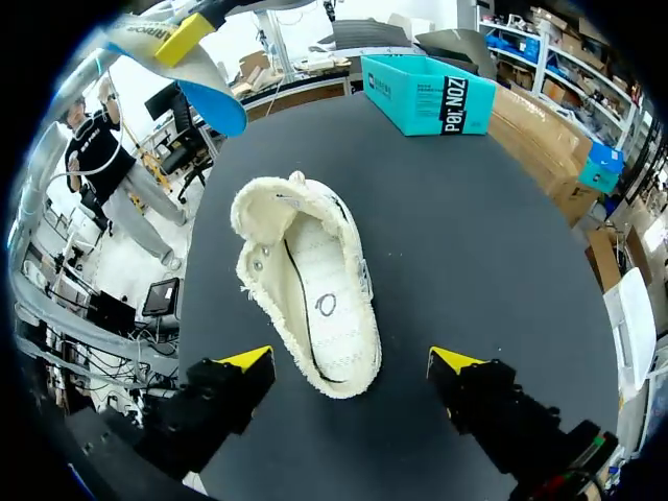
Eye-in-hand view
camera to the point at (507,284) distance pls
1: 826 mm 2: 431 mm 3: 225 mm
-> 3
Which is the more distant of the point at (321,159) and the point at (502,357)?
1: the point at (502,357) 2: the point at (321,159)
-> 2
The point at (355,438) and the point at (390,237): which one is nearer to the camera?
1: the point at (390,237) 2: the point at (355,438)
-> 2
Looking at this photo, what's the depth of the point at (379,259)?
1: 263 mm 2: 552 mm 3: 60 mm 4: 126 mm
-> 1
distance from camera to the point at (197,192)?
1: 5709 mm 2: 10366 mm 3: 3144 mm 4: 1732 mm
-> 4
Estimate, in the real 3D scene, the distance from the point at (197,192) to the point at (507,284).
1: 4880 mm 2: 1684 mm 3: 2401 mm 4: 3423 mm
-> 3
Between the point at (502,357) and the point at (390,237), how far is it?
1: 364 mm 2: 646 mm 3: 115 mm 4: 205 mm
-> 4
